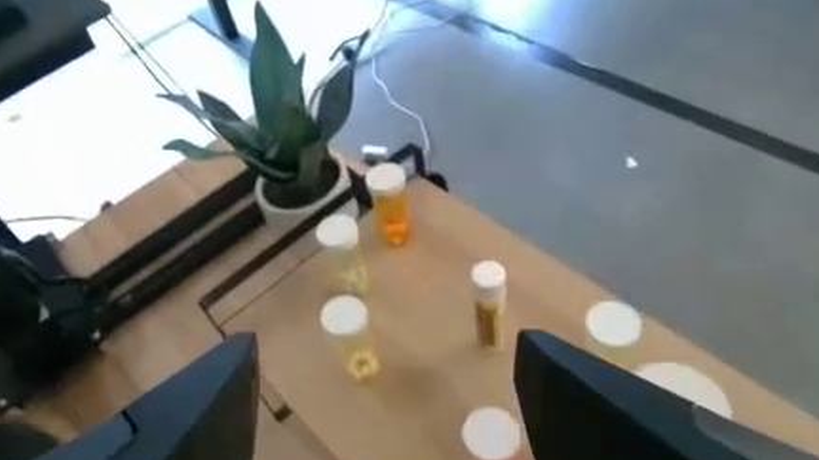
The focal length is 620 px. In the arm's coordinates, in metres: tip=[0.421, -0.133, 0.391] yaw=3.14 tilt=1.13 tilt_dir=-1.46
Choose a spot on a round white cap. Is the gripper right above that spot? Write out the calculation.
Round white cap: at (489, 428)
Where the gripper would land: below the image
Error right in the image ≈ 0.018 m
Error up in the image ≈ 0.077 m
Image right, in the arm's axes = (cos(yaw), sin(yaw)) = (cos(3.14), sin(3.14)) = (-1.000, 0.002)
Image up, in the arm's axes = (-sin(yaw), cos(yaw)) = (-0.002, -1.000)
Move = error right × image right + error up × image up = 0.018 × (-1.000, 0.002) + 0.077 × (-0.002, -1.000) = (-0.018, -0.077) m
Goal = tip + move = (0.421, -0.133) + (-0.018, -0.077) = (0.403, -0.210) m
Distance to move = √((-0.018)² + (-0.077)²) = 0.079 m
Lined up (within 0.02 m)? 0.079 ≥ 0.02, so no
